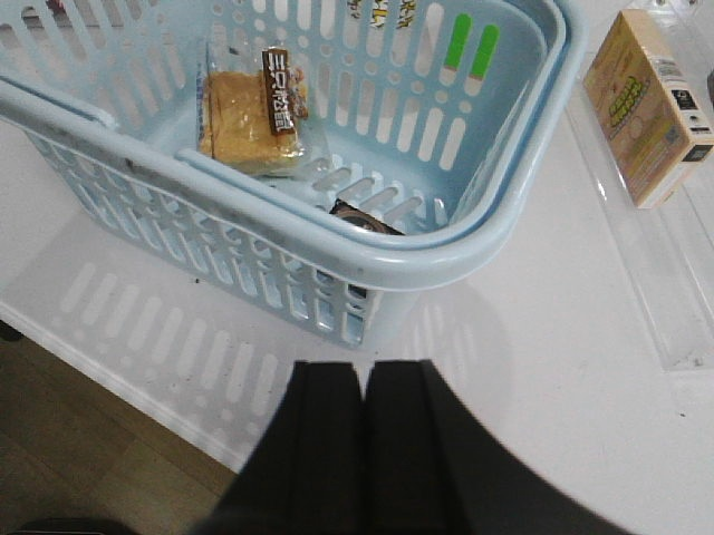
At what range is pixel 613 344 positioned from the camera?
1.344 feet

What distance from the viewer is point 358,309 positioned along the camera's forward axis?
1.020 feet

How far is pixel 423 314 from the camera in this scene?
1.346 ft

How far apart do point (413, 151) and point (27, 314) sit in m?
0.308

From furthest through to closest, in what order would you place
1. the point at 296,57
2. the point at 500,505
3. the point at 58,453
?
1. the point at 58,453
2. the point at 296,57
3. the point at 500,505

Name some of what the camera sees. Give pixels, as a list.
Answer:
- tissue (363, 219)

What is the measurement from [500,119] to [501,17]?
6.4 cm

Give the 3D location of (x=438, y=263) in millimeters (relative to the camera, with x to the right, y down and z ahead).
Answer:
(34, 4, 216)

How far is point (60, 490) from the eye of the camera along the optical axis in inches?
42.04

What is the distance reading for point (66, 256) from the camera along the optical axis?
1.358 feet

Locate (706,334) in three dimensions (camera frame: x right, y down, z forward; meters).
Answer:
(0.268, 0.061, 0.420)

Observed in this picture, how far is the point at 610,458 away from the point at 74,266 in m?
0.400

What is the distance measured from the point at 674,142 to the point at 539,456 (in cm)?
25.4

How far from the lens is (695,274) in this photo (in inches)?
17.63

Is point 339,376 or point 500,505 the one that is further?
point 339,376

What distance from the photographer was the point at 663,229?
46.9cm

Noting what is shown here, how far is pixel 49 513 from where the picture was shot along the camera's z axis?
1.047 m

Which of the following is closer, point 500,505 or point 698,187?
point 500,505
